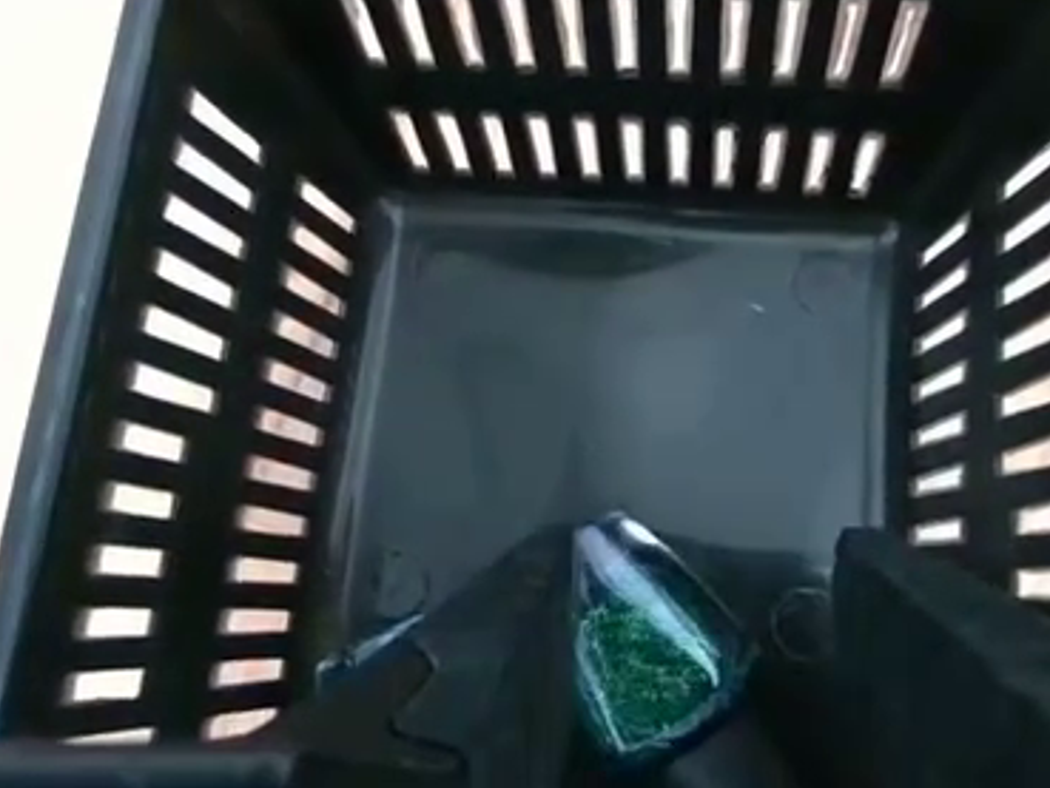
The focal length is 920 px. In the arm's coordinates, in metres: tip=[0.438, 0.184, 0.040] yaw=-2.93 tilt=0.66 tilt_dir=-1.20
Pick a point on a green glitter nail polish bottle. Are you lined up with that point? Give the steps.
Green glitter nail polish bottle: pixel (650, 650)
Where the gripper would land, going straight down: (706, 575)
Offset right in the image ≈ -0.007 m
Offset up in the image ≈ -0.011 m
Image right, in the arm's axes = (cos(yaw), sin(yaw)) = (cos(-2.93), sin(-2.93)) = (-0.978, -0.210)
Image up, in the arm's axes = (-sin(yaw), cos(yaw)) = (0.210, -0.978)
Move = offset right × image right + offset up × image up = -0.007 × (-0.978, -0.210) + (-0.011) × (0.210, -0.978) = (0.005, 0.012) m
Goal = tip + move = (0.438, 0.184) + (0.005, 0.012) = (0.443, 0.196) m
Length of the move = √(0.005² + 0.012²) = 0.013 m
Lined up (within 0.02 m)? 0.013 < 0.02, so yes
